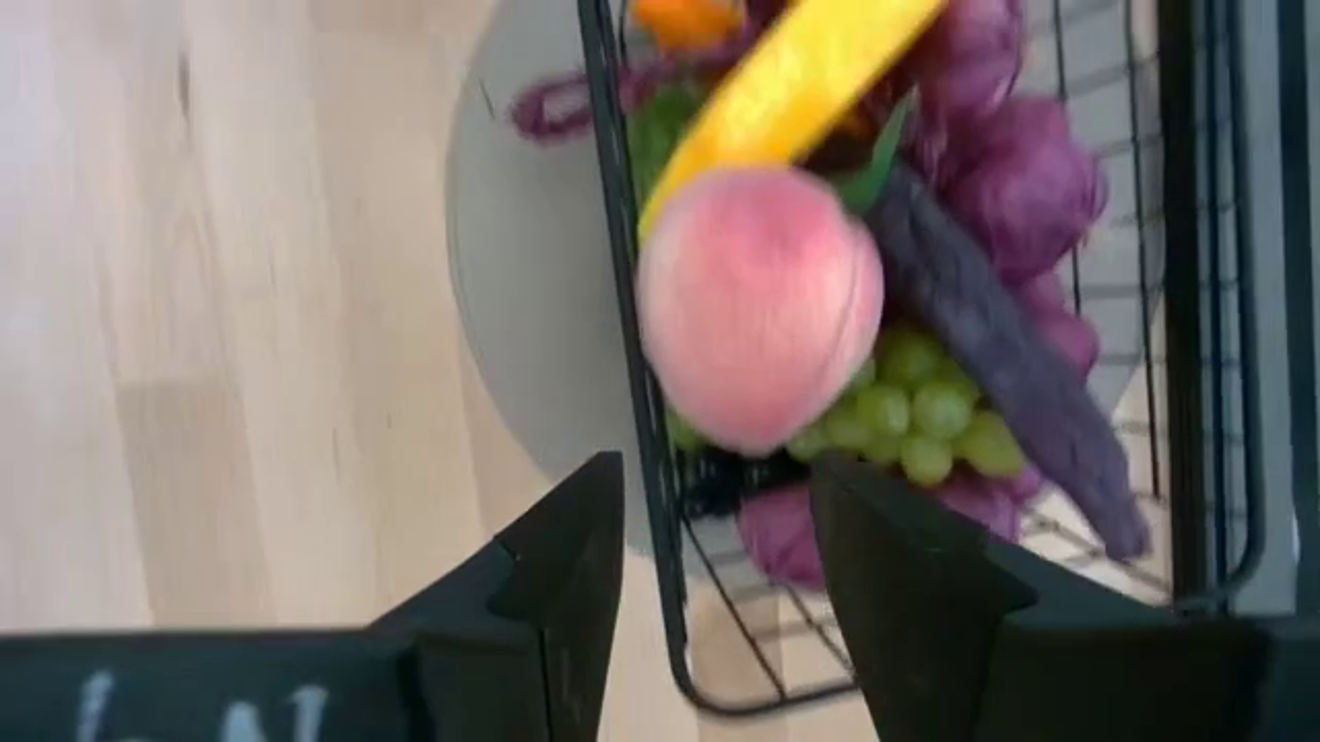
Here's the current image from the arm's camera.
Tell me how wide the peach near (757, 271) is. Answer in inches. My estimate is 2.7in.
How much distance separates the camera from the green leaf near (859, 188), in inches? I'd say 7.4in.
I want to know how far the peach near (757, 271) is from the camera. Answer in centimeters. I'd say 16.6cm.
